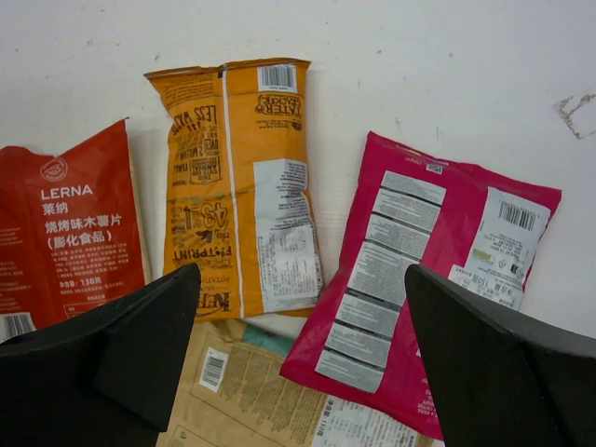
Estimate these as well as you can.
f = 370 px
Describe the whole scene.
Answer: Four snack-style packets lie on a pale surface: a red one on the left, an orange one near the middle, a magenta one on the right and a tan one at the bottom. Two dark gripper fingers reach in from the lower edge of the view.
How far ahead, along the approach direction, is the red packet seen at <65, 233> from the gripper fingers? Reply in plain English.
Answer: About 14.4 cm.
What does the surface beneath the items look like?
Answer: It is a plain white or pale grey surface with a few small specks and scuffs.
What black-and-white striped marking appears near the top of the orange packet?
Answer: A barcode is printed near the top of the orange packet.
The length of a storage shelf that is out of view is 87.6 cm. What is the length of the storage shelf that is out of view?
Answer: The storage shelf is 87.6 cm long.
